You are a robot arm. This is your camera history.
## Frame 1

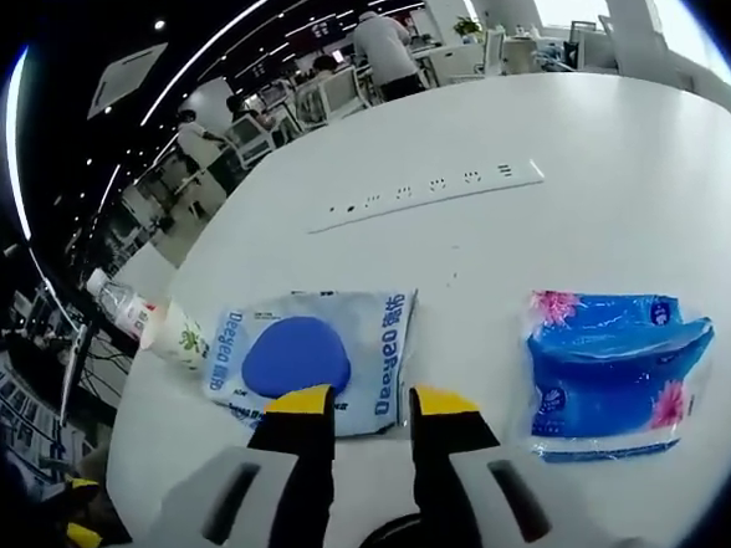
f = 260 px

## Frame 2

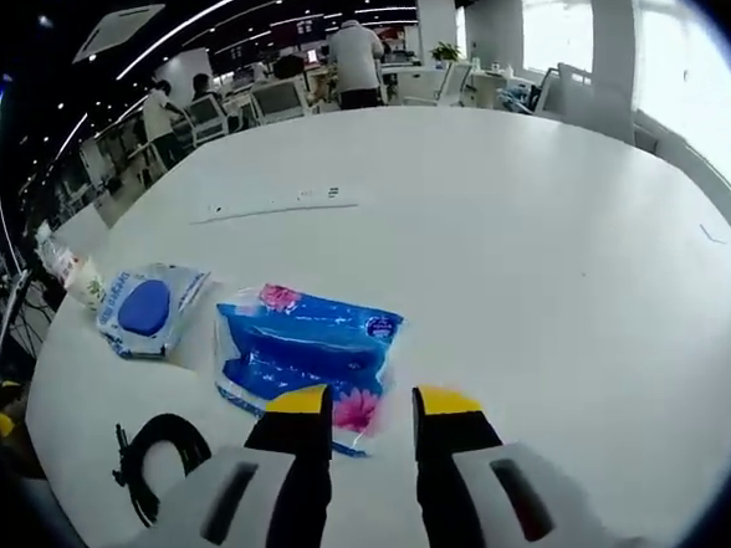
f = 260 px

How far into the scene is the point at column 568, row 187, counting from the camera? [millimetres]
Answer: 309 mm
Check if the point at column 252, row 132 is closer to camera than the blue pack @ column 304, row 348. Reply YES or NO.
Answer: NO
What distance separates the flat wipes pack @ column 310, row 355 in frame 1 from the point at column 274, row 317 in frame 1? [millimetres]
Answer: 69 mm
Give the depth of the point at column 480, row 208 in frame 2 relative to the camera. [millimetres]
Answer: 283 mm
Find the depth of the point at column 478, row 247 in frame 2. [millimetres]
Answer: 240 mm
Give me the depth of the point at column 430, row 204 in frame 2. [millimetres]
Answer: 298 mm
